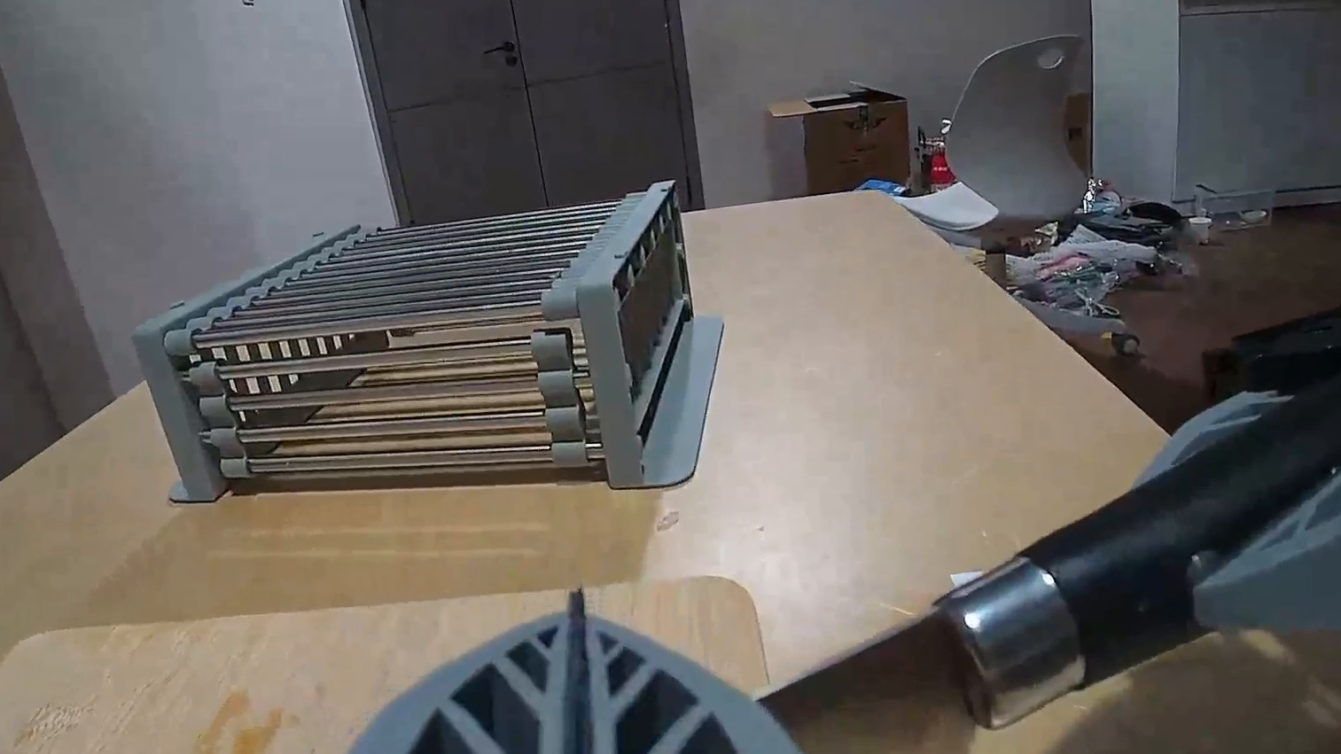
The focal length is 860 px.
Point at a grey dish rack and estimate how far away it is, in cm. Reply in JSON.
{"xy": [541, 342], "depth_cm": 34.2}
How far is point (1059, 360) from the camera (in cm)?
40.2
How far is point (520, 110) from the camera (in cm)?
415.2
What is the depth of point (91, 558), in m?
0.377
